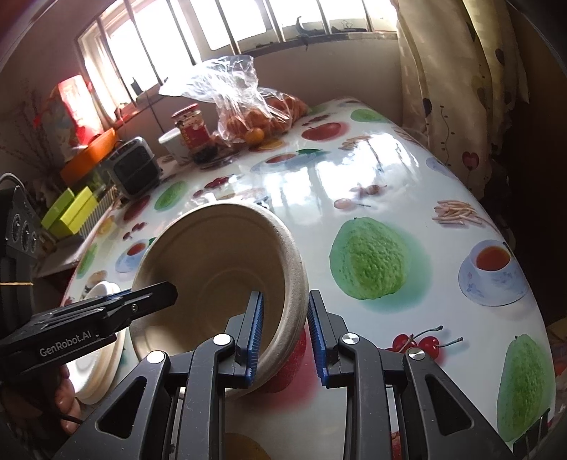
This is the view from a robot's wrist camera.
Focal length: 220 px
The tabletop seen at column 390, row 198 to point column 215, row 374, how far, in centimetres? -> 23.5 cm.
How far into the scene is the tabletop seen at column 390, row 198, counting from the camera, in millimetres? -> 225 mm.
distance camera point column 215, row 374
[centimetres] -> 5.7 cm.
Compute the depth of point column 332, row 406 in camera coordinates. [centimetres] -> 10.9 cm.
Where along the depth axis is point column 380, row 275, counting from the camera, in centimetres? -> 16.9 cm.
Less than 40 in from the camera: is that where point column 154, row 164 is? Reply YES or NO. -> YES.
